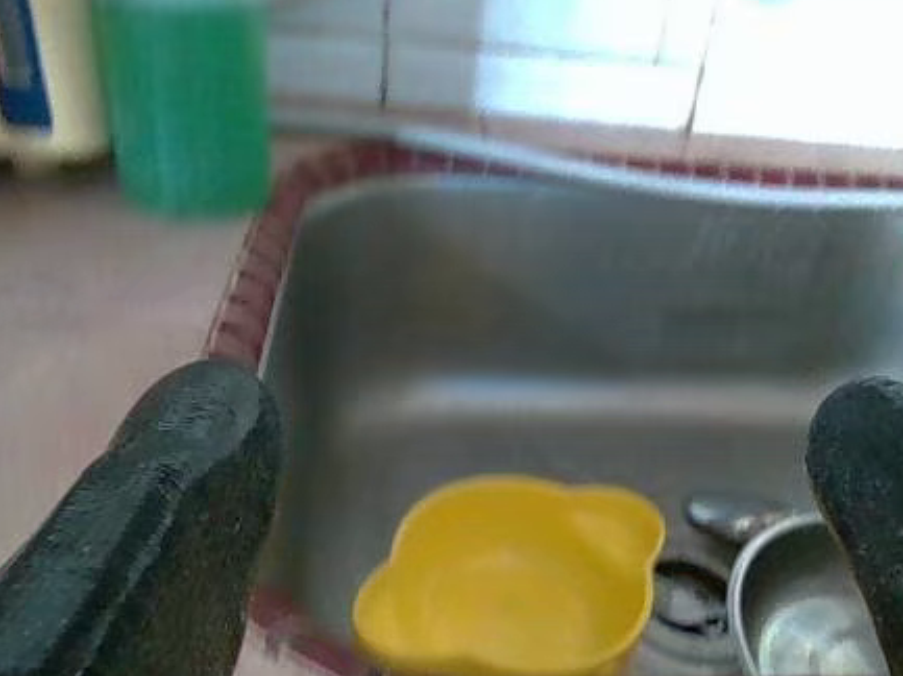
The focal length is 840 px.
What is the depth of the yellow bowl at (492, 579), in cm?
33.6
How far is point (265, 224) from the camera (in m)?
0.34
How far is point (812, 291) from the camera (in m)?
0.50
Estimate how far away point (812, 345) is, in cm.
51.7
